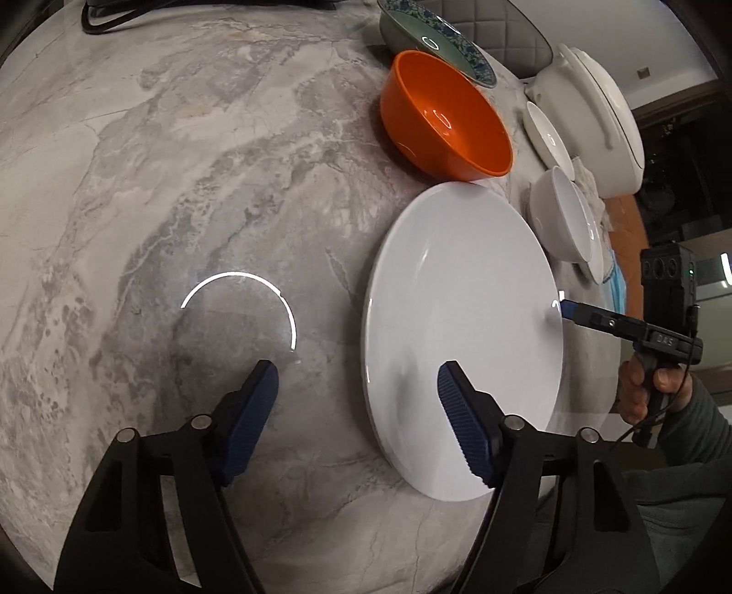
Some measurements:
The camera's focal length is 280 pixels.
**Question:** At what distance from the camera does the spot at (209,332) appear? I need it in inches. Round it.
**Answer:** Approx. 4 inches

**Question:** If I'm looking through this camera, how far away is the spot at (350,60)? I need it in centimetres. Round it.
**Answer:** Approx. 18 centimetres

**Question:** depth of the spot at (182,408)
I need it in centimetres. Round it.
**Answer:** Approx. 10 centimetres

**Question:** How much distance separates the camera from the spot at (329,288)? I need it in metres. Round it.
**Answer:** Approx. 0.14 metres

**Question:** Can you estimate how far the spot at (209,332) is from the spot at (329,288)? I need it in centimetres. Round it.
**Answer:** Approx. 6 centimetres

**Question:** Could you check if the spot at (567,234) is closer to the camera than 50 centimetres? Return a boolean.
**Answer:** True

